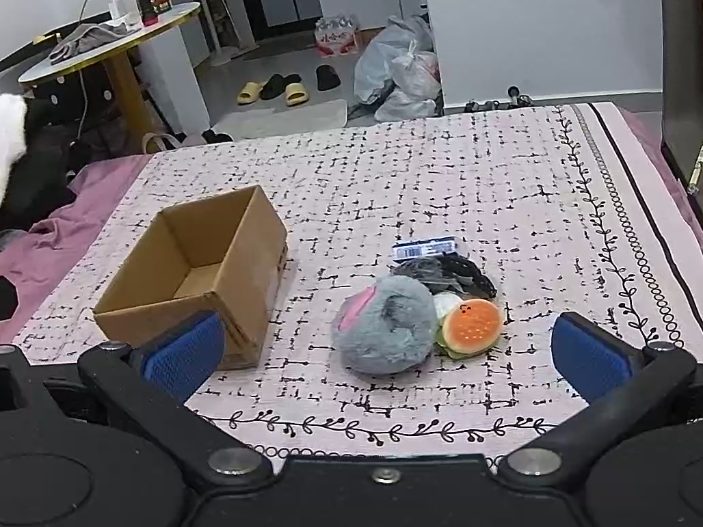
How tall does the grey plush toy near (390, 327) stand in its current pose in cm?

Roughly 8.1 centimetres

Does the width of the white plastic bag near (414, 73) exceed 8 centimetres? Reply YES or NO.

YES

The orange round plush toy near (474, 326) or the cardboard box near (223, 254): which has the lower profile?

The orange round plush toy

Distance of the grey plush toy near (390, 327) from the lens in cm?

Roughly 42.9 centimetres

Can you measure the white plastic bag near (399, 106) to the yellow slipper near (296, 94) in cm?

Roughly 65.3 centimetres

